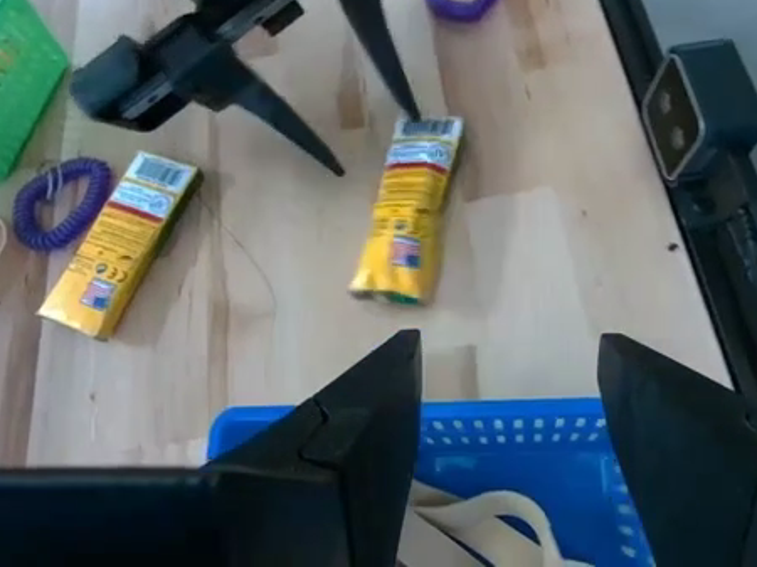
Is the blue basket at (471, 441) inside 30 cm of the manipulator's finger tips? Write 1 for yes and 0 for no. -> 1
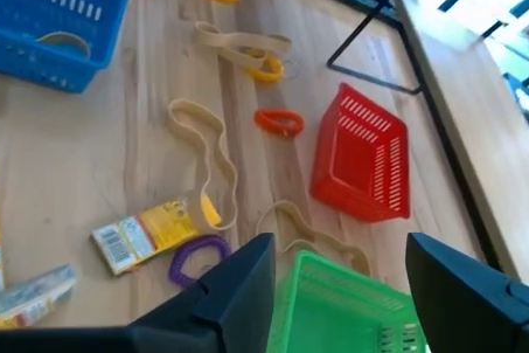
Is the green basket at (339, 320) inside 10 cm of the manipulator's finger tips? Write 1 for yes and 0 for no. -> 0
